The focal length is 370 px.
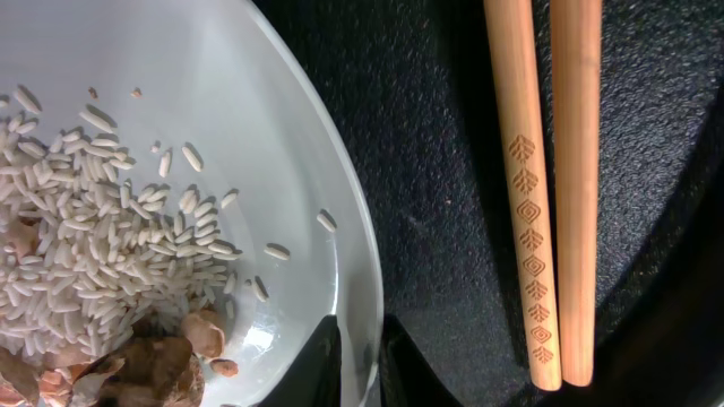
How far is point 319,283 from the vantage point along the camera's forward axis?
0.331 ft

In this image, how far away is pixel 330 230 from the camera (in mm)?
95

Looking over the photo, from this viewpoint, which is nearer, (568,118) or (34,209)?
(568,118)

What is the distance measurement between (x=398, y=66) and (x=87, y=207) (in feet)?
0.277

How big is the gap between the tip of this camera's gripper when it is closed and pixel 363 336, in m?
0.007

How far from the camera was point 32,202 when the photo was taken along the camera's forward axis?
9.2 centimetres

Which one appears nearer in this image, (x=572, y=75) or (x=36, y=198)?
(x=572, y=75)

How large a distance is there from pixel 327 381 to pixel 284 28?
0.243 ft

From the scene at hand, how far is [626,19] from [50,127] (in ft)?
0.429

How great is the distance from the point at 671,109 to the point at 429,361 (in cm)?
8.7

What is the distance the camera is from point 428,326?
10.5 cm

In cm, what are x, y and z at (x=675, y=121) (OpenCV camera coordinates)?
(6.7, -1.8, 7.7)

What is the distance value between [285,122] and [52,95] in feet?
0.185

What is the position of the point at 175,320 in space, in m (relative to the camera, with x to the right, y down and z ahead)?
(-0.052, 0.032, 0.101)

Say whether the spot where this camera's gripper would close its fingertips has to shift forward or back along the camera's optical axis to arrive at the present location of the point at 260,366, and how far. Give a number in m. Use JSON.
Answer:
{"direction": "forward", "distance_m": 0.018}

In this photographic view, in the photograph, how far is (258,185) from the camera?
9.2cm

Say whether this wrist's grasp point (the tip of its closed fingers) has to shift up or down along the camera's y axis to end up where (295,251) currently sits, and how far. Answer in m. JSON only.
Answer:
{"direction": "up", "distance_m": 0.021}

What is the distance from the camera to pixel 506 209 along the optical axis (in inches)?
3.52

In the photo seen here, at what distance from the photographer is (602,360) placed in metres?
0.101

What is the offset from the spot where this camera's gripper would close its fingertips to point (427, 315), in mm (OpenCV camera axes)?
(19, -2, 9)

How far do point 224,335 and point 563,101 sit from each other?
104 mm

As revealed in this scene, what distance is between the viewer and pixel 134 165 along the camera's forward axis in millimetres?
91

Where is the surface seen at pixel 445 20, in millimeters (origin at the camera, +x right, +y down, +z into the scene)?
(17, -39, 77)

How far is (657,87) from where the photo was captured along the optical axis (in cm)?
7.6
